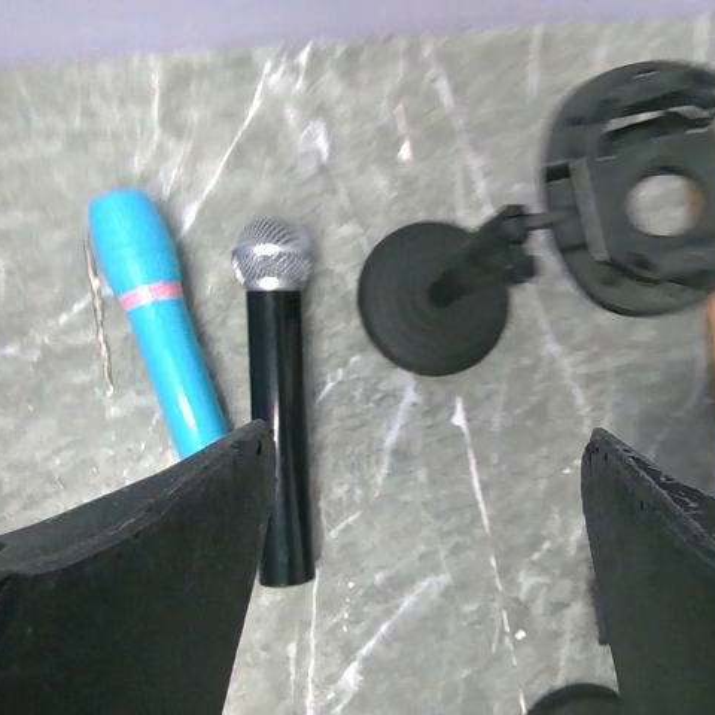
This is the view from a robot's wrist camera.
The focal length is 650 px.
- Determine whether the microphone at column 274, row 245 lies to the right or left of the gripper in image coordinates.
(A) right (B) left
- (B)
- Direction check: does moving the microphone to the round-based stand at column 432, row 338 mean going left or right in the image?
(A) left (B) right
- (B)
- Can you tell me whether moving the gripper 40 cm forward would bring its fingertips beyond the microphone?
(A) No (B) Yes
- (B)
